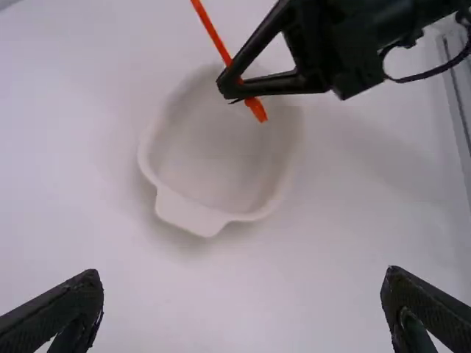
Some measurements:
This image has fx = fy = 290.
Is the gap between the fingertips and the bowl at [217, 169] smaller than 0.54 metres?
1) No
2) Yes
2
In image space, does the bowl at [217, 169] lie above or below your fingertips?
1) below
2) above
2
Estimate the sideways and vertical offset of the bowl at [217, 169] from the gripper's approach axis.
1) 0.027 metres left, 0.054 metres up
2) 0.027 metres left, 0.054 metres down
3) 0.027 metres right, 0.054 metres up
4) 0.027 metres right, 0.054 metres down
2
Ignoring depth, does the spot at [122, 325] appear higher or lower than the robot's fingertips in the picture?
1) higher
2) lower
2
